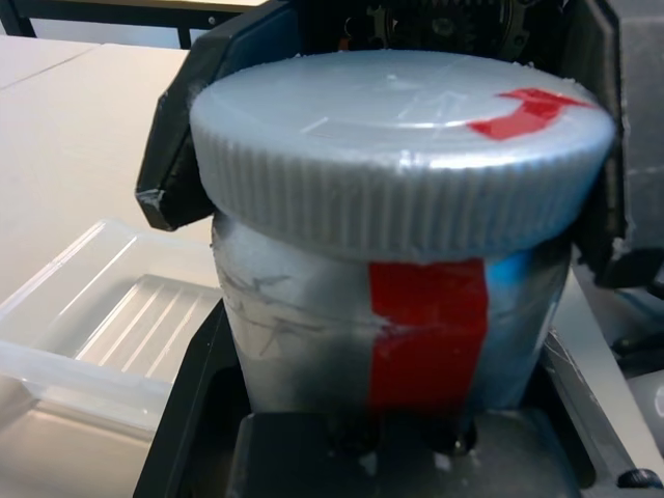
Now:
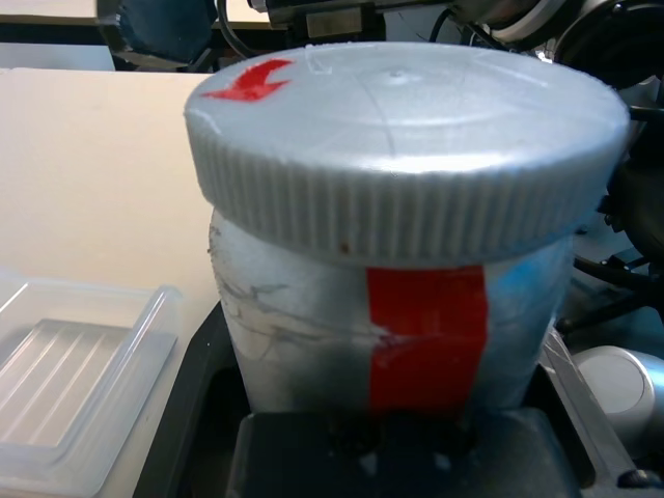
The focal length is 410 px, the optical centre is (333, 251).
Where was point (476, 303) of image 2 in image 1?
on the gripper
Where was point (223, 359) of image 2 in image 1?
on the gripper
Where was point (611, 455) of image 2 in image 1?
on the gripper
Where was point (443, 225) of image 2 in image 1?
on the gripper
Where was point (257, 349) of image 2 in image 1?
on the gripper
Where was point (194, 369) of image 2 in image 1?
on the gripper
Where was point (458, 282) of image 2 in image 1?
on the gripper
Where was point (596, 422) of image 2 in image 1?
on the gripper
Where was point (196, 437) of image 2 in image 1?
on the gripper
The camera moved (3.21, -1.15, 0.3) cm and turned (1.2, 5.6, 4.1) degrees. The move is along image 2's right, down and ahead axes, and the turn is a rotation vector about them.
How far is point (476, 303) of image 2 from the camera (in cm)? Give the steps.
Match in image 1: it moves with the camera, so can't triangulate
Depth ≈ 5.6 cm
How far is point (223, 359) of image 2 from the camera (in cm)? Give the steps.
Match in image 1: it moves with the camera, so can't triangulate
Depth ≈ 8.5 cm
